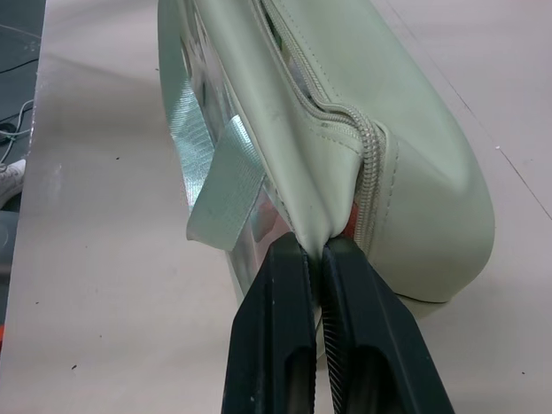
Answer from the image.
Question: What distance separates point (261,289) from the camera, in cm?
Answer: 7 cm

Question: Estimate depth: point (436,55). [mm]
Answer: 344 mm

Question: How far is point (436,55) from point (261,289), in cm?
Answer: 36 cm

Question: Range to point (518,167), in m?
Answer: 0.28 m

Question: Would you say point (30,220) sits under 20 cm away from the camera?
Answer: No

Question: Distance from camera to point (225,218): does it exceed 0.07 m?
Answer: Yes

